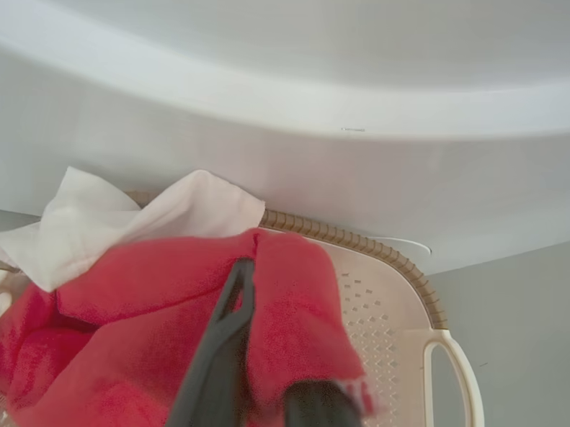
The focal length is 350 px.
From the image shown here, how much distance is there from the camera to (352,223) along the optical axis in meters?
0.247

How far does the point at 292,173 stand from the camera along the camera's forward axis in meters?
0.206

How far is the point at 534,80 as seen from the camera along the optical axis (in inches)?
5.62

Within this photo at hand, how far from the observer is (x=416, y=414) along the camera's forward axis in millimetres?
254

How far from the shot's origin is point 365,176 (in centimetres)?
20.1

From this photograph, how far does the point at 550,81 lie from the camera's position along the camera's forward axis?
0.143 m

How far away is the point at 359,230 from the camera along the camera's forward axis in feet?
0.829
